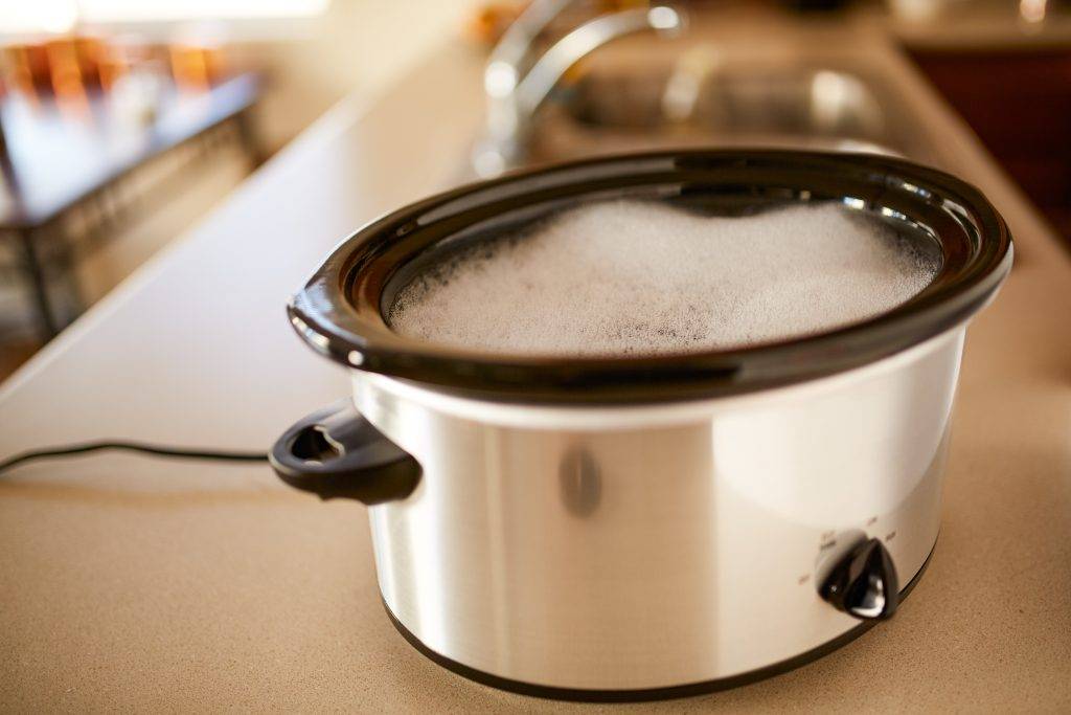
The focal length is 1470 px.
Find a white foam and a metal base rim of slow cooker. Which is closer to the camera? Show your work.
White foam: pixel (663, 283), depth ≈ 80.3 cm
Metal base rim of slow cooker: pixel (648, 691), depth ≈ 71.4 cm
Comparison: 71.4 < 80.3
Closer: metal base rim of slow cooker
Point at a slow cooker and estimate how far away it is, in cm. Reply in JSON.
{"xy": [647, 445], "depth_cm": 65.2}
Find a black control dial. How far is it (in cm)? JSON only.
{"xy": [863, 582], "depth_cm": 71.7}
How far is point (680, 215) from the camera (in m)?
0.890
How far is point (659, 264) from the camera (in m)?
0.829
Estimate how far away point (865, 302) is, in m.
0.736
